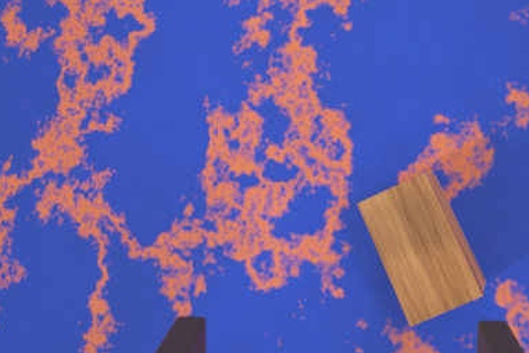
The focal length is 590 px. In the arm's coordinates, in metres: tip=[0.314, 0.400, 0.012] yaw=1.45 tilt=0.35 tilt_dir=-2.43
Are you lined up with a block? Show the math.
Block: at (422, 248)
Going straight down, the gripper lands at: (392, 297)
Gap right in the image ≈ 0.015 m
Gap up in the image ≈ 0.022 m
Image right, in the arm's axes = (cos(yaw), sin(yaw)) = (cos(1.45), sin(1.45)) = (0.121, 0.993)
Image up, in the arm's axes = (-sin(yaw), cos(yaw)) = (-0.993, 0.121)
Move = gap right × image right + gap up × image up = 0.015 × (0.121, 0.993) + 0.022 × (-0.993, 0.121) = (-0.020, 0.018) m
Target = tip + move = (0.314, 0.400) + (-0.020, 0.018) = (0.294, 0.418) m
Distance to move = √((-0.020)² + 0.018²) = 0.027 m
Lined up (within 0.02 m)? 0.027 ≥ 0.02, so no
